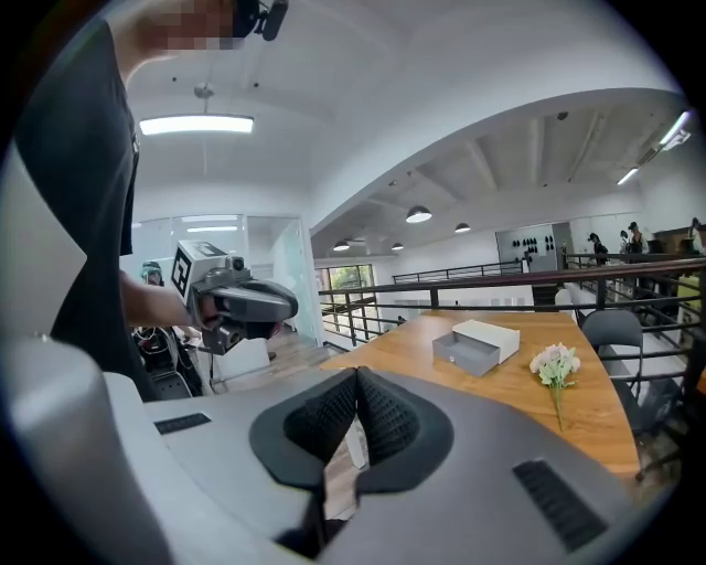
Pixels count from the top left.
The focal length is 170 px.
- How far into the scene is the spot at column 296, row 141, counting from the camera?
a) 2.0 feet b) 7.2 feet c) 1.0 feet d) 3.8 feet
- b
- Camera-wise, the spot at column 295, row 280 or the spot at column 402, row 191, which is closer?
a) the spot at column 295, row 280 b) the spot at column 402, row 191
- a
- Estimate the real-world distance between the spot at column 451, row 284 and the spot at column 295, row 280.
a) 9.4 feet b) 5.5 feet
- a
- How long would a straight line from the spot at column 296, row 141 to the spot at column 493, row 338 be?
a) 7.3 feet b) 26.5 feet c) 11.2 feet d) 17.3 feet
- c
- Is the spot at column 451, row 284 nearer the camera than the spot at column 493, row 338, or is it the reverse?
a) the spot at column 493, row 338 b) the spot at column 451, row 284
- a
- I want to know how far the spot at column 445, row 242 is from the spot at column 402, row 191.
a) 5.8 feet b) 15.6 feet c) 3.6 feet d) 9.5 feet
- d
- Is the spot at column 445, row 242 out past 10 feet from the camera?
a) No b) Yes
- b
